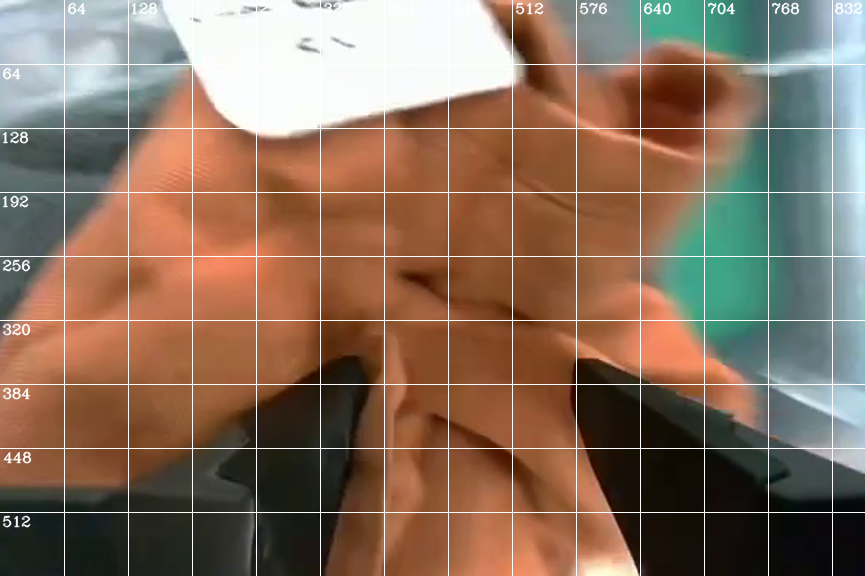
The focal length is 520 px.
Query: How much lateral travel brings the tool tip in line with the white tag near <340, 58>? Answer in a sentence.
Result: The side offset from the fingertips to the white tag near <340, 58> works out to 2.5 centimeters to the left.
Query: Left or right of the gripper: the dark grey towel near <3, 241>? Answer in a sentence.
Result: The dark grey towel near <3, 241> is positioned to the gripper's left.
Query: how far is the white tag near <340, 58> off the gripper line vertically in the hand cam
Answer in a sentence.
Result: From the hand camera's perspective, the white tag near <340, 58> is offset from the gripper centerline by 6.2 centimeters up.
